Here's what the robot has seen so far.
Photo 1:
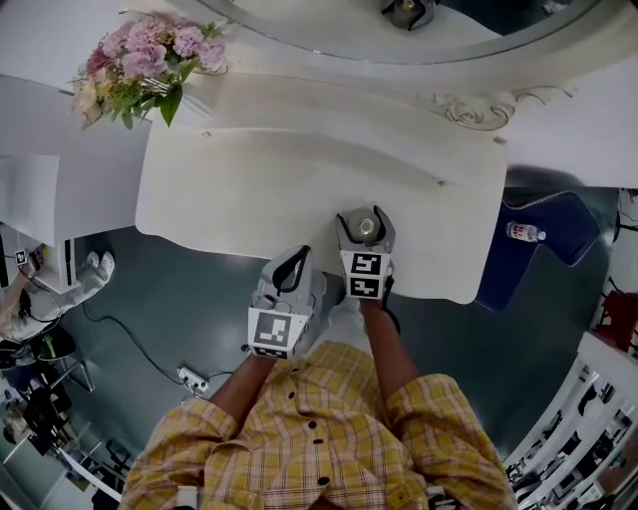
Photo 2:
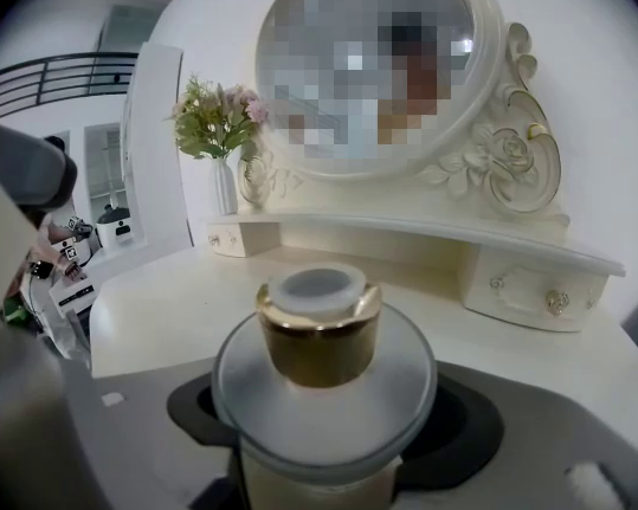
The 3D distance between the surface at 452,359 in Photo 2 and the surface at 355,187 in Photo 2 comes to 0.277 m.
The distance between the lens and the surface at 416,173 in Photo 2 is 0.233 m.
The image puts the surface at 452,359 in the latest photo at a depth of 0.107 m.
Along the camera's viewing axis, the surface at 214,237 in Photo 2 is 0.382 m out.
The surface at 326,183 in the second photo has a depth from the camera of 0.324 m.
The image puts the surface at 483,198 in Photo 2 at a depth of 0.188 m.
